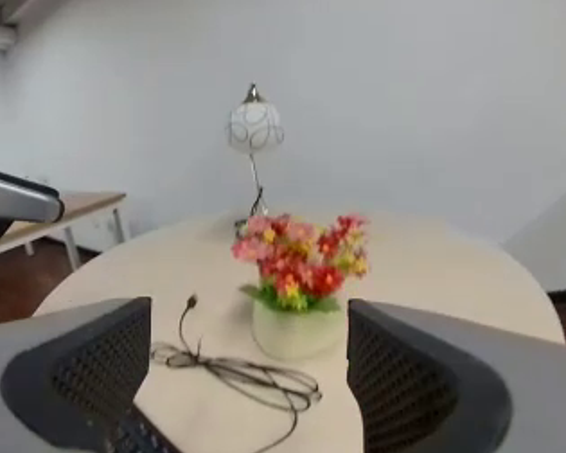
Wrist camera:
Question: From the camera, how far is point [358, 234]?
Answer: 338 millimetres

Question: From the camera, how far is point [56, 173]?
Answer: 2025 millimetres

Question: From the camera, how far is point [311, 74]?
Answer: 1152 millimetres

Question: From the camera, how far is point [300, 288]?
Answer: 279 millimetres

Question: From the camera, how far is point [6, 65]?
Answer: 1761 millimetres

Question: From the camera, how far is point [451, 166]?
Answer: 1155 millimetres

